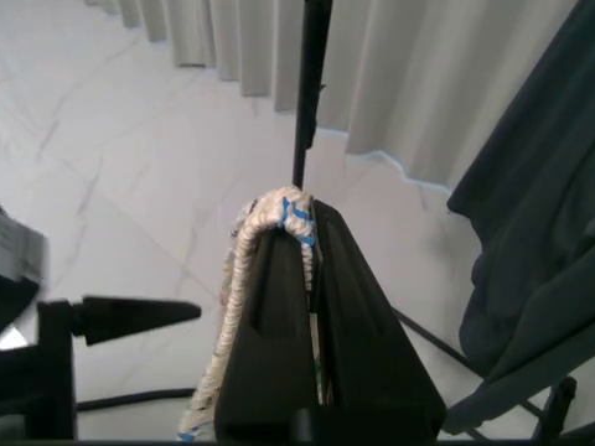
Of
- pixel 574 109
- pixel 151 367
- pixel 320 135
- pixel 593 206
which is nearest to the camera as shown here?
pixel 593 206

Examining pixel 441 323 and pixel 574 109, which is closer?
pixel 574 109

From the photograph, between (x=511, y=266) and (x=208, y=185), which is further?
(x=208, y=185)

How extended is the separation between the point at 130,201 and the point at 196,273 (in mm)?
379

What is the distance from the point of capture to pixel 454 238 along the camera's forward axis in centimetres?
130.9

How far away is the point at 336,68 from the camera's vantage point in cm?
142.6

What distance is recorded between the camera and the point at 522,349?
48.5 cm

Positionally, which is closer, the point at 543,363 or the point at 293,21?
the point at 543,363

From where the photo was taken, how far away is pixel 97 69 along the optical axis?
179.7 centimetres

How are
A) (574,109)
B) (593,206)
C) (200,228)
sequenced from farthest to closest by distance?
(200,228) → (574,109) → (593,206)

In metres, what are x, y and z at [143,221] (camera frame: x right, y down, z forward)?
(-0.503, -0.006, 1.275)

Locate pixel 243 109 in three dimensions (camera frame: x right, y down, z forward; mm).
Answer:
(-228, -474, 1669)

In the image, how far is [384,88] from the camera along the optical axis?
1.347 metres

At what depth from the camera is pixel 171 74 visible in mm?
1801

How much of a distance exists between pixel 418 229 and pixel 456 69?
48.6 centimetres

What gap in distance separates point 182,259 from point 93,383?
406 millimetres

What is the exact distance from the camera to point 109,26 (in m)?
2.050

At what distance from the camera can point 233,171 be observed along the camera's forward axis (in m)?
1.440

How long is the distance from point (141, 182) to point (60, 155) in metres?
0.362

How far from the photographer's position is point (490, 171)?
0.759 m

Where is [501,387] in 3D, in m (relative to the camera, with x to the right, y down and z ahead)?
(0.260, 0.211, 0.529)

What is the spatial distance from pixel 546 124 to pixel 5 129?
5.860 ft

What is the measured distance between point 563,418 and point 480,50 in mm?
924
